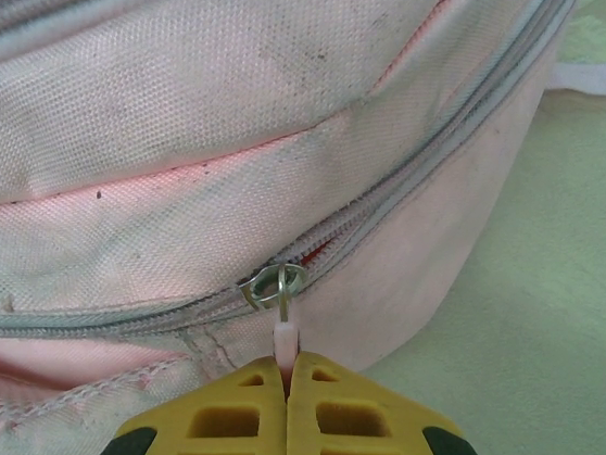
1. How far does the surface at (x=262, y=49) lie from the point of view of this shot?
67 millimetres
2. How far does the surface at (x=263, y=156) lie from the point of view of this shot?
78 millimetres
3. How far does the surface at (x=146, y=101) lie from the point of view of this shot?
67 millimetres
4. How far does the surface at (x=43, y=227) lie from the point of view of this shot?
78 millimetres
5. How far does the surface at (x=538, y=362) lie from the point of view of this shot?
174 millimetres
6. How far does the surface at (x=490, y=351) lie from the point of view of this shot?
177 millimetres
